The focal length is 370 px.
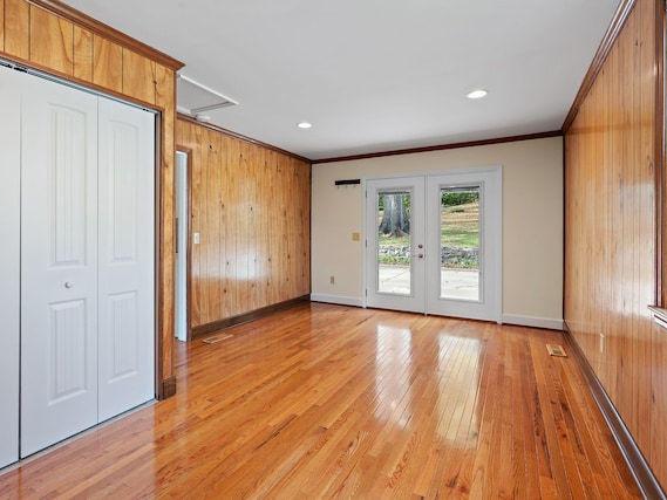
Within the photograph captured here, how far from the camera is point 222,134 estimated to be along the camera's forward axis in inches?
176

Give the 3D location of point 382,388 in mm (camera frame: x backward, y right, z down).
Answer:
(-2866, 378, 1073)

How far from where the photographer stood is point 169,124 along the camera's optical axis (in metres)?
2.64

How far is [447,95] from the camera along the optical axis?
337 cm

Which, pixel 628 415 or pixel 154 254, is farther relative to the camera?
pixel 154 254

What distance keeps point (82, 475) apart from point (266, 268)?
12.0 feet

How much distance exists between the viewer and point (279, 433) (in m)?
2.19

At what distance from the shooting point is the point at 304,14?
2.11m

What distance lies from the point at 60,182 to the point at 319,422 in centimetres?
210

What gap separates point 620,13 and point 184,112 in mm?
3615

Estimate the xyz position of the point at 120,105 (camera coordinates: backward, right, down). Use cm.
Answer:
(-233, -139, -94)

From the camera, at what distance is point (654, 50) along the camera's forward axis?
1.71m

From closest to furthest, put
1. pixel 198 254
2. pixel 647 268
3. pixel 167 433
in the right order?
pixel 647 268 → pixel 167 433 → pixel 198 254

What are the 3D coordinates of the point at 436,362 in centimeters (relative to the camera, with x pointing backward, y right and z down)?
(-346, 96, 105)

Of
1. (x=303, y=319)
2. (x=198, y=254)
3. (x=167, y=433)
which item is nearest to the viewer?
(x=167, y=433)

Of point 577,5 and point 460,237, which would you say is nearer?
point 577,5

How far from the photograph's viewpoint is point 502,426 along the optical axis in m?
2.31

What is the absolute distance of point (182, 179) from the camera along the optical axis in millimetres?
4043

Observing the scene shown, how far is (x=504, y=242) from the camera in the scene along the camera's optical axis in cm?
490

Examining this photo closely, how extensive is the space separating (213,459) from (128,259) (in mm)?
1370

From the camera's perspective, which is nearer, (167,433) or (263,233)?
(167,433)

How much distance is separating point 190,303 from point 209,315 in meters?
0.32

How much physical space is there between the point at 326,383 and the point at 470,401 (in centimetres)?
107
